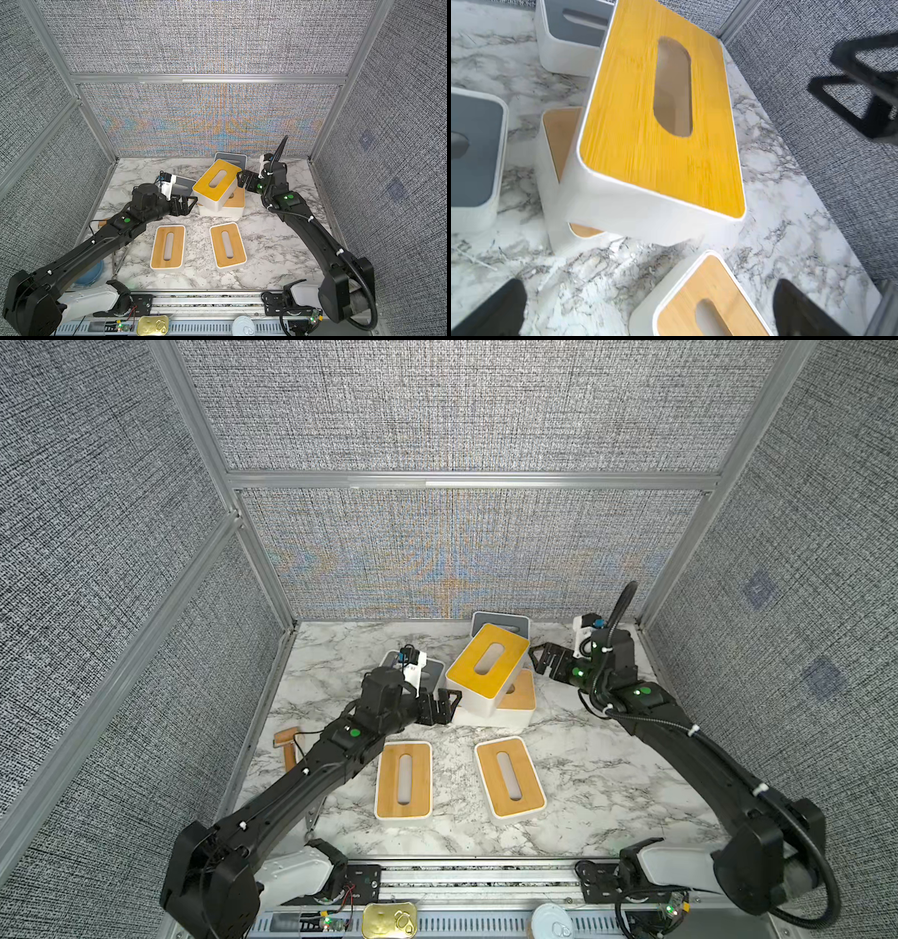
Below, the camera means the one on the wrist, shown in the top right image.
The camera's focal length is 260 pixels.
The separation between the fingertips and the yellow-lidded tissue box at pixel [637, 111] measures 4.3 inches.
